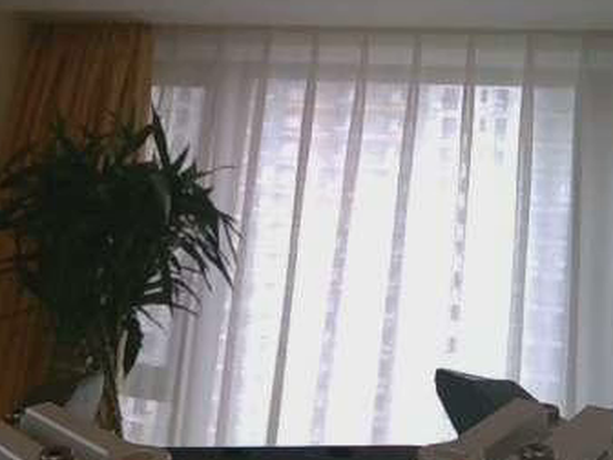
**Question:** How far away from the viewer does the spot at [343, 108] sit? Roughly is fine. Write numbers in words.
**Answer:** Two hundred sixty-five centimetres

**Question:** Compute the depth of the spot at [409, 420] in camera coordinates. Roughly is fine. Write numbers in words.
**Answer:** Two hundred forty-one centimetres

**Question:** Check whether the distance from the camera to the spot at [610, 187] is below 500 centimetres. Yes or no?
**Answer:** Yes

**Question:** between the spot at [22, 218] and the spot at [57, 90] which is further from camera
**Answer:** The spot at [57, 90]

**Question:** Verify: the spot at [329, 154] has smaller depth from the camera than the spot at [135, 229]. Yes or no?
**Answer:** No

